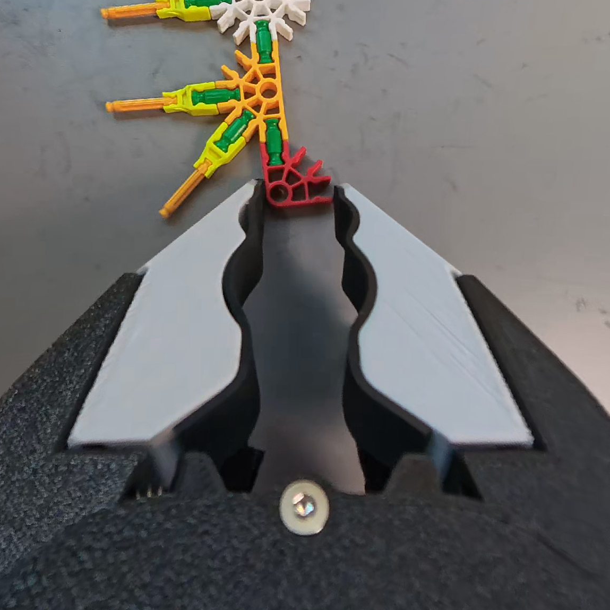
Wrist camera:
Input: How far away from the viewer does the point at (469, 393) sit?
Output: Around 0.074m
Input: Depth reading at the red corner connector located at (293, 185)?
Output: Around 0.144m
Input: Depth of the point at (452, 28) from the viewer?
Output: Around 0.149m
Input: The point at (396, 114) — depth?
Output: Around 0.150m
Input: please estimate depth for the point at (596, 299)
Output: Around 0.156m
